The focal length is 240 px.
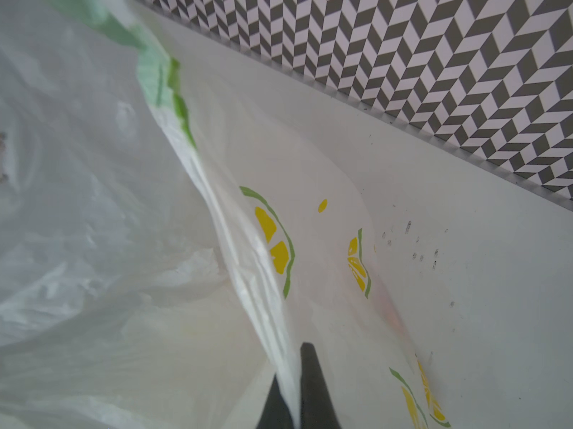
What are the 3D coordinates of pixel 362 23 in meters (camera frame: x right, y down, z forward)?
(0.106, -0.250, 0.343)

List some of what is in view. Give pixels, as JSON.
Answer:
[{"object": "bag", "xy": [89, 241]}]

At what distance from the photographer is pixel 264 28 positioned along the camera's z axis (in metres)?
0.427

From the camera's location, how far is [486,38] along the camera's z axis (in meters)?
0.292

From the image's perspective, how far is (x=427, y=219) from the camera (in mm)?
380

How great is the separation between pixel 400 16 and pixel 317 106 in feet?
0.542

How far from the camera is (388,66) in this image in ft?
1.211

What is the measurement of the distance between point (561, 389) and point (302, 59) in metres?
0.579

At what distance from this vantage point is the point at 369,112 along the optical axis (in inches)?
17.26

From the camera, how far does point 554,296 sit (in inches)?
13.63

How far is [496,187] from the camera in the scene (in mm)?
408

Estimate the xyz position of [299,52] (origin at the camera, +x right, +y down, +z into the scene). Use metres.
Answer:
(0.023, -0.264, 0.426)

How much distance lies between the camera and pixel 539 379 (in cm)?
30.7

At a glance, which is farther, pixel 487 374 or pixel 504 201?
pixel 504 201

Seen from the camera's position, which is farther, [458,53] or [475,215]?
[475,215]

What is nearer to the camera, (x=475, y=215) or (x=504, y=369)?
(x=504, y=369)

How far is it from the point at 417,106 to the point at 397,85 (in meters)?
0.046

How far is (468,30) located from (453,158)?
18.8cm
